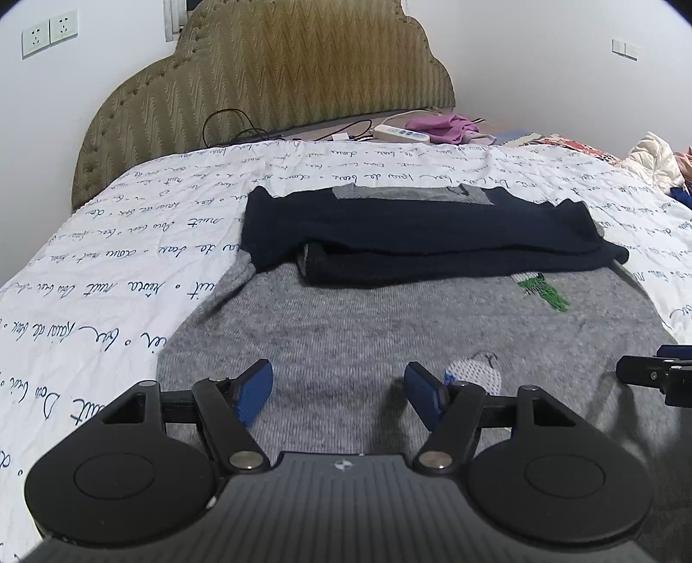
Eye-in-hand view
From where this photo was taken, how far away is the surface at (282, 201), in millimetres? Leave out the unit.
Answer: 379
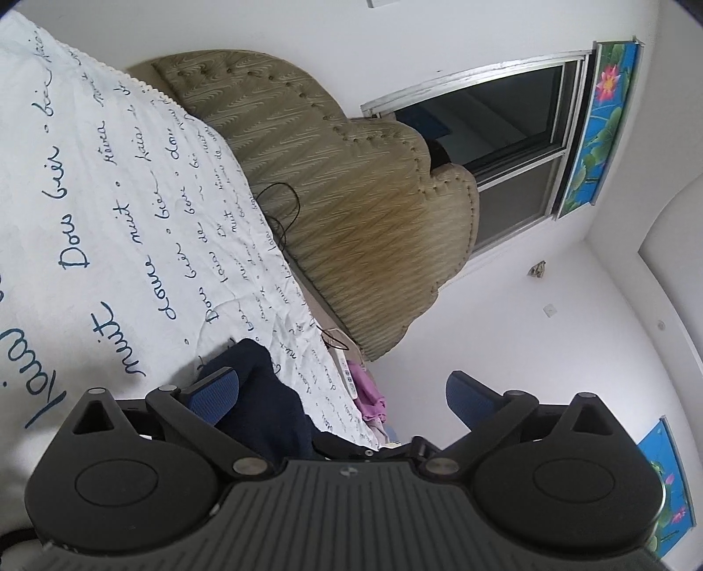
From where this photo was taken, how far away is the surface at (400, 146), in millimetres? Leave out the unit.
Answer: 882
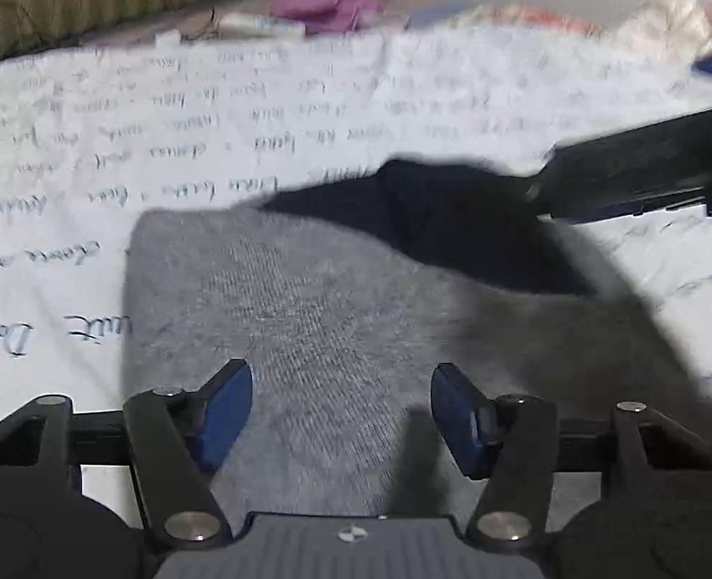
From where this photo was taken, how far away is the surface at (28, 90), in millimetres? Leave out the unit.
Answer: 495
